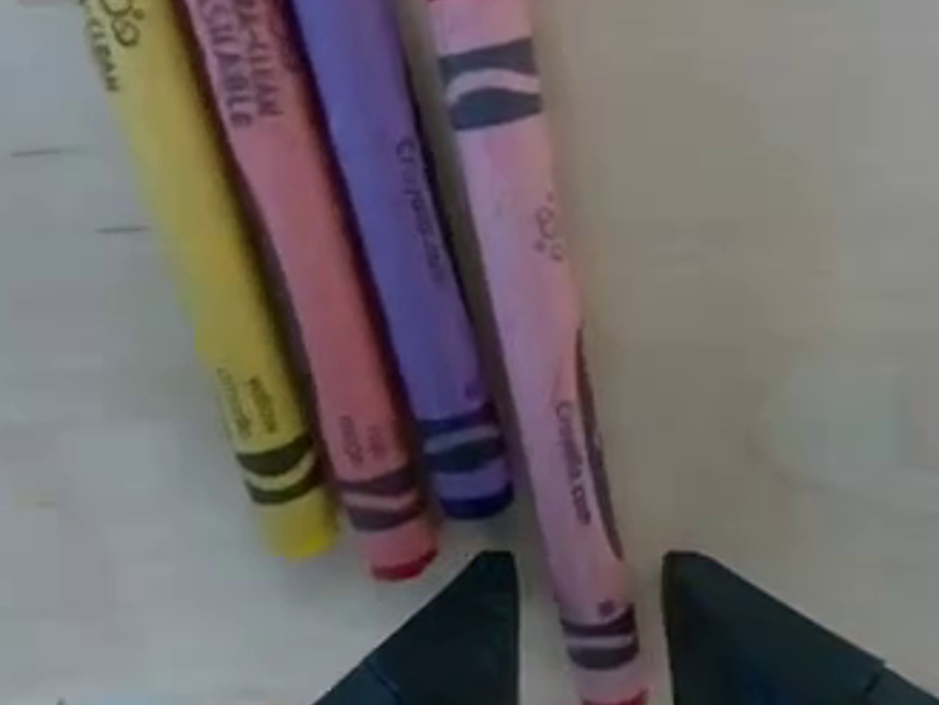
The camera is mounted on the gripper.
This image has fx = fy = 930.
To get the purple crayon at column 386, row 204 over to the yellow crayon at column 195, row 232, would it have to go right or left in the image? Left
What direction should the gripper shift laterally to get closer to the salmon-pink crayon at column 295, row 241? Left
